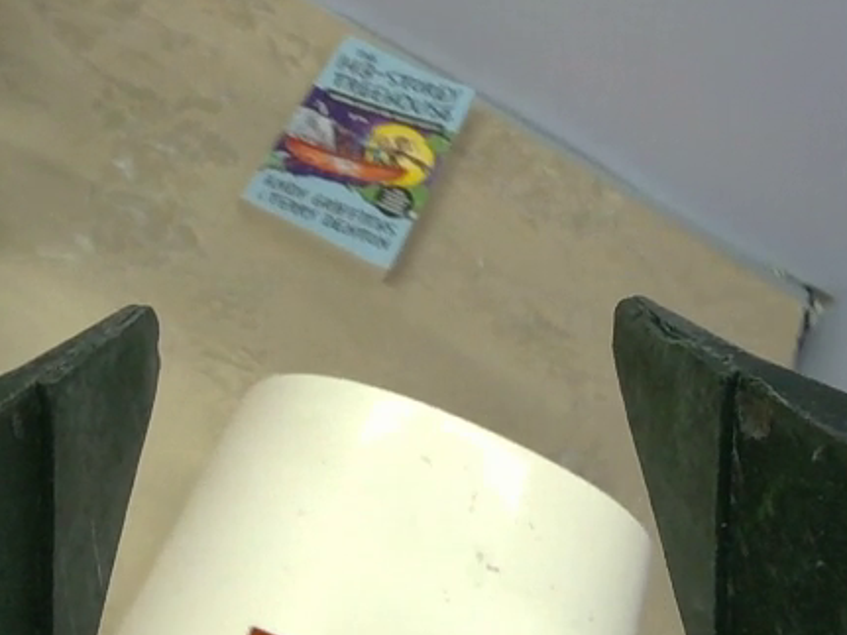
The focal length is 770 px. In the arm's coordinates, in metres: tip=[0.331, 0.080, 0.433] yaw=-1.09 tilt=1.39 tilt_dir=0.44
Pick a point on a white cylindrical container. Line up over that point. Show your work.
White cylindrical container: pixel (366, 537)
Going straight down, the gripper lands at: (271, 483)
Offset right in the picture ≈ 0.035 m
Offset up in the picture ≈ -0.023 m
Picture right, in the arm's axes = (cos(yaw), sin(yaw)) = (cos(-1.09), sin(-1.09)) = (0.462, -0.887)
Picture up, in the arm's axes = (-sin(yaw), cos(yaw)) = (0.887, 0.462)
Move = offset right × picture right + offset up × picture up = 0.035 × (0.462, -0.887) + (-0.023) × (0.887, 0.462) = (-0.004, -0.042) m
New position = tip + move = (0.331, 0.080) + (-0.004, -0.042) = (0.327, 0.038) m
Distance to move = √((-0.004)² + (-0.042)²) = 0.042 m
Already lined up (within 0.02 m)? 0.042 ≥ 0.02, so no
